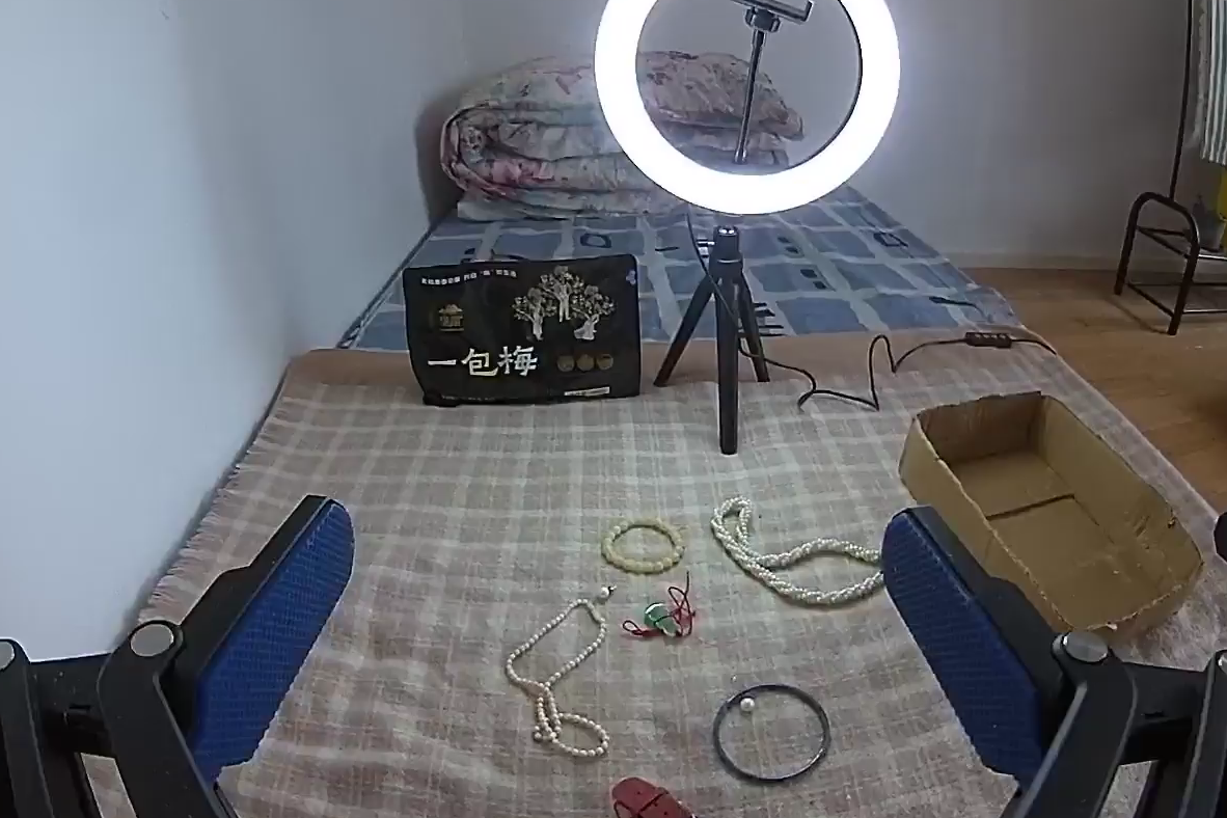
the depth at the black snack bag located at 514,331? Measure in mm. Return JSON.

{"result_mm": 626}

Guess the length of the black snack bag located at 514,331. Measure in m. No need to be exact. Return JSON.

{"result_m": 0.23}

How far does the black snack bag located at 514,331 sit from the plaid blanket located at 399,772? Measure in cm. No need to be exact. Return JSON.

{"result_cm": 42}

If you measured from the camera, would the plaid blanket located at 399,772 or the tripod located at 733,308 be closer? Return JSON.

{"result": "plaid blanket"}

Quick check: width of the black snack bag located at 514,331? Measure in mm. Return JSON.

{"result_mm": 142}

